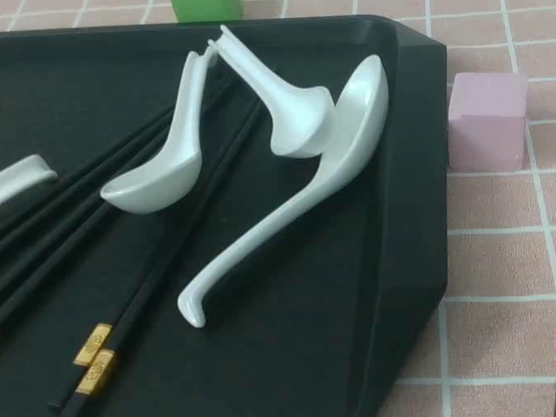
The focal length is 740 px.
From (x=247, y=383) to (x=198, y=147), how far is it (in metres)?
0.118

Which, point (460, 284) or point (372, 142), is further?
point (372, 142)

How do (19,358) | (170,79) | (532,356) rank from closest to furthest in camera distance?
(532,356)
(19,358)
(170,79)

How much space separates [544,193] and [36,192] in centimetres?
25.1

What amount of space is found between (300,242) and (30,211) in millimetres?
138

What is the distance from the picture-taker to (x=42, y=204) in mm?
383

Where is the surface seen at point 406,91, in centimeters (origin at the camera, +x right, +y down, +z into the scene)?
(6.3, -5.8, 36.4)

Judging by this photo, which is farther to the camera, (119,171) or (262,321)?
(119,171)

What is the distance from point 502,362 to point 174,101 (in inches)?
9.68

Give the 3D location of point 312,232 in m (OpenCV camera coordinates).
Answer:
(0.016, 0.011, 0.341)

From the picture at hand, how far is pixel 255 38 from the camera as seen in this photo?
0.462m

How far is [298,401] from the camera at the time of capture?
27.8 centimetres

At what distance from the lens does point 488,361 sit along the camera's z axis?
277 millimetres

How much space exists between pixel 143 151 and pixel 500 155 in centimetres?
18.5

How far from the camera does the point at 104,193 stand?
1.115 feet

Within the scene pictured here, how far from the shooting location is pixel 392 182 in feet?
1.041

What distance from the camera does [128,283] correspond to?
0.336 m

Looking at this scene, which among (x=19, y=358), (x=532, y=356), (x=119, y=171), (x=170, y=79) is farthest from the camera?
(x=170, y=79)

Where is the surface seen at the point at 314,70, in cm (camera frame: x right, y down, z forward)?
(2.1, -8.1, 43.9)

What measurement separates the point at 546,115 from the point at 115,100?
9.57 inches

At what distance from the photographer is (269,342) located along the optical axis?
300 millimetres

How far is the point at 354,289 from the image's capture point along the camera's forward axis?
31.2cm

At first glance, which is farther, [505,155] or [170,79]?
[170,79]
